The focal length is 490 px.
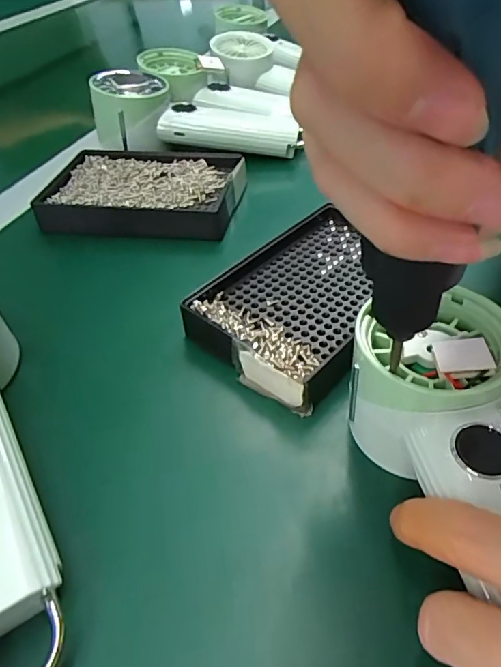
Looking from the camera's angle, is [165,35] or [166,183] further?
[165,35]

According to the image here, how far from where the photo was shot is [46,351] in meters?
0.304

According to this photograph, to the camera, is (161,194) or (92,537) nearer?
(92,537)

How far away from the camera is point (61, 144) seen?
146.7 centimetres

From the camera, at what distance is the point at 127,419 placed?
30.1cm

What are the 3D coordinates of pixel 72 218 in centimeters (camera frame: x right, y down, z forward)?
(-12.7, -8.4, 36.1)

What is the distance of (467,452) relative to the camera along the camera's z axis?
0.167 metres

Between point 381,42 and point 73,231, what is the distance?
1.064 ft

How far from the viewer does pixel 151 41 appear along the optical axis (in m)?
1.633

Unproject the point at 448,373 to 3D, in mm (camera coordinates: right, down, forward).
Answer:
(75, 15, 177)

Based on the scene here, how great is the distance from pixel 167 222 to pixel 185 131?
12.2 cm

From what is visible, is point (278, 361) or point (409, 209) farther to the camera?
point (278, 361)

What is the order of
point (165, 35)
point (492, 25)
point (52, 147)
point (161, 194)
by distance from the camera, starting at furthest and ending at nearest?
point (165, 35) → point (52, 147) → point (161, 194) → point (492, 25)

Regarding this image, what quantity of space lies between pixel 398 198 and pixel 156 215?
26.5 centimetres

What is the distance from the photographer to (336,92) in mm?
92

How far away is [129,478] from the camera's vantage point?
28.3 centimetres

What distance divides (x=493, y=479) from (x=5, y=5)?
169.5cm

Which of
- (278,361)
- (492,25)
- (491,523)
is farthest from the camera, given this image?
(278,361)

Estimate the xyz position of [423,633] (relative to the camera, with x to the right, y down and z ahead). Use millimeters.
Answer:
(51, 87, 140)

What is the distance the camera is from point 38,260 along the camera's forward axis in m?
0.358

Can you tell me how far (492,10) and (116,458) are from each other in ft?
0.882

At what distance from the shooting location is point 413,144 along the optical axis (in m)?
0.094

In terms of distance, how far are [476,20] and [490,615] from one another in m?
0.139
